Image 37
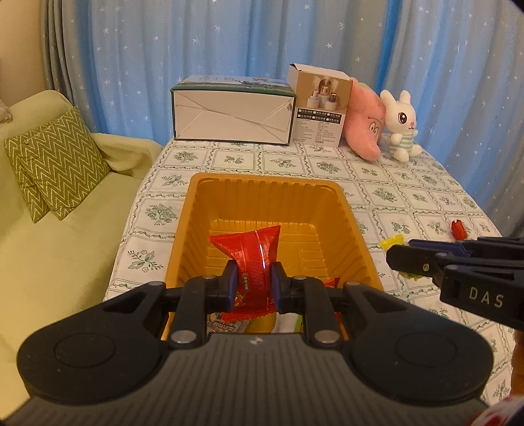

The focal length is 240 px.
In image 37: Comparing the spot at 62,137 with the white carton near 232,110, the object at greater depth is the spot at 62,137.
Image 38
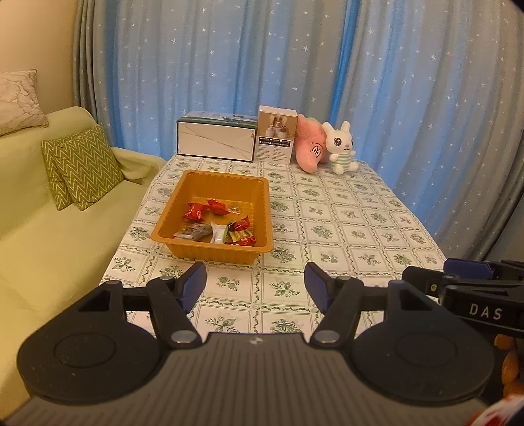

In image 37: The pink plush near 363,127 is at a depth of 543 mm.
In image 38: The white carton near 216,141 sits 805 mm from the camera.
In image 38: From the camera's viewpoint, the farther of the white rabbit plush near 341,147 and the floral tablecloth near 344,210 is the white rabbit plush.
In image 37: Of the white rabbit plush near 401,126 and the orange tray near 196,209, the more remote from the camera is the white rabbit plush.
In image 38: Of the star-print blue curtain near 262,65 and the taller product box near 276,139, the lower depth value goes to the taller product box.
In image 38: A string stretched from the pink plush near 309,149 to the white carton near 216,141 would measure 327 mm.
